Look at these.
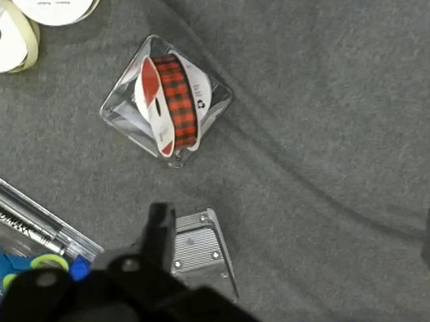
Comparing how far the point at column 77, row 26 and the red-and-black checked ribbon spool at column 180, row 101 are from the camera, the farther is the point at column 77, row 26.
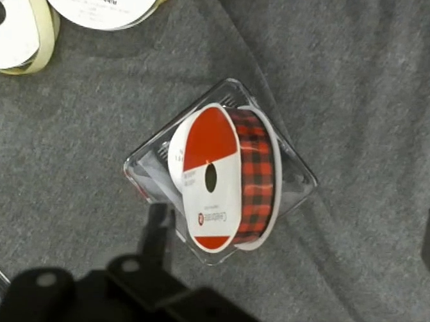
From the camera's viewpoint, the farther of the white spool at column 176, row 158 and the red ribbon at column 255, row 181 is the white spool.
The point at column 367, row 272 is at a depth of 411 mm.
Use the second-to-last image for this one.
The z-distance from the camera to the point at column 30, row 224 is 571 mm.
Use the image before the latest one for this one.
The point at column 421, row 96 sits 510 mm from the camera.
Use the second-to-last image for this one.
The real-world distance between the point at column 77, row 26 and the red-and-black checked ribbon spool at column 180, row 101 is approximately 184 mm.
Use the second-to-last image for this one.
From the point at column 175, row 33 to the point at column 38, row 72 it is 163 mm.
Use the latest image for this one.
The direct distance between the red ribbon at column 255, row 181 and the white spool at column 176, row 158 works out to 108 mm.
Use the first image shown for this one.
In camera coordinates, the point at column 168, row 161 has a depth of 554 mm.
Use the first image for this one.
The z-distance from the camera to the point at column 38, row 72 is 533 mm.
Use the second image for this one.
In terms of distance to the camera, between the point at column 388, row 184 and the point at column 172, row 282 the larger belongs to the point at column 388, row 184.
